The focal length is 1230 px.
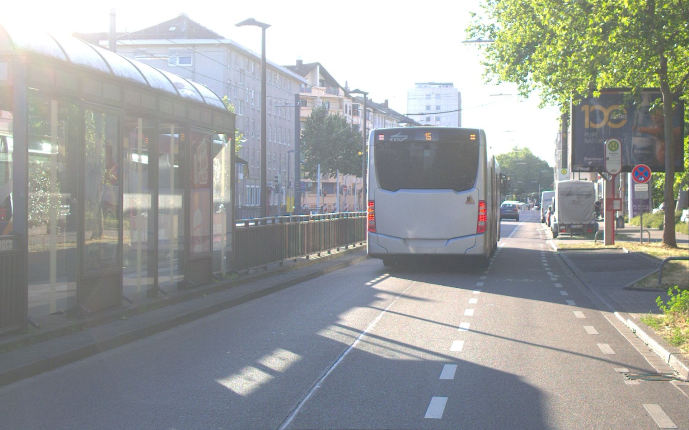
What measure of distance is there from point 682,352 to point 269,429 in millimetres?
5469

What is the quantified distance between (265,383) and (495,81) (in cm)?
6460

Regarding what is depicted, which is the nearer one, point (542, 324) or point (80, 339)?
point (80, 339)

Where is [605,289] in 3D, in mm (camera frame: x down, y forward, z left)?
(1382, 21556, -4617)

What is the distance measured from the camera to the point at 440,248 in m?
25.0

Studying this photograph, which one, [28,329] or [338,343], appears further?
[338,343]

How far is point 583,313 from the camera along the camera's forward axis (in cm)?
1718

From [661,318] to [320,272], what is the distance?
929cm

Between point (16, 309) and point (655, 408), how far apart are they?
5.62 m

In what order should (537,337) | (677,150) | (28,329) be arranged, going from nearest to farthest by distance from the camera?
1. (28,329)
2. (537,337)
3. (677,150)

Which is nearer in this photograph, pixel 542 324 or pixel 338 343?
pixel 338 343

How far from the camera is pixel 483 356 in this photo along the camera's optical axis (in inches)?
482

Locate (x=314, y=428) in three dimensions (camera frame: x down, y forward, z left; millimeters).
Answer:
(1451, 8233, 188)

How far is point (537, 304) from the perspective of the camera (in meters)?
18.6

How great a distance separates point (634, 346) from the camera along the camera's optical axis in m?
13.3

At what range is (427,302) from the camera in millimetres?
18683

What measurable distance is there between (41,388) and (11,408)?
0.98 meters

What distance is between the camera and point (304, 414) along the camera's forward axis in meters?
8.69

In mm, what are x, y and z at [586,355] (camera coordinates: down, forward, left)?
(1445, 12309, -2446)

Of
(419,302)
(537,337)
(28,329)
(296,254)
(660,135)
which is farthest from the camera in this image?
(660,135)

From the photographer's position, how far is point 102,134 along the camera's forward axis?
43.0ft

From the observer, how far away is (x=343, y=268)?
85.3 feet

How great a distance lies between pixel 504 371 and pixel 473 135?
1400 centimetres
